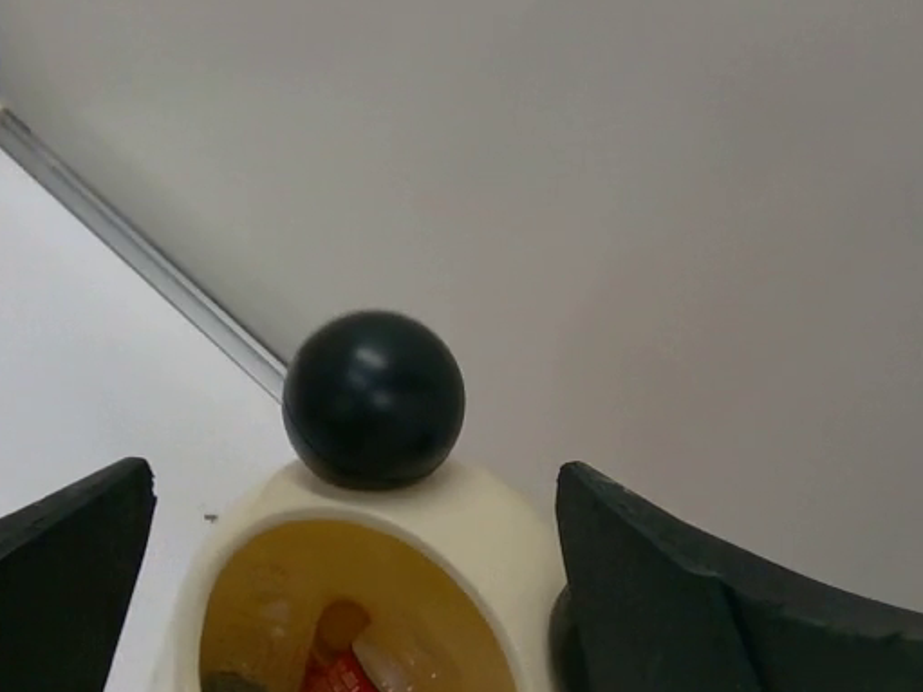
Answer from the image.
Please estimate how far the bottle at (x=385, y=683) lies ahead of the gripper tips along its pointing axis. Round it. 5 centimeters ahead.
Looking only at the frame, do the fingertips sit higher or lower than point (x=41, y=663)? The fingertips are higher in the frame.
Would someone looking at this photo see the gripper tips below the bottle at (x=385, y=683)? No.
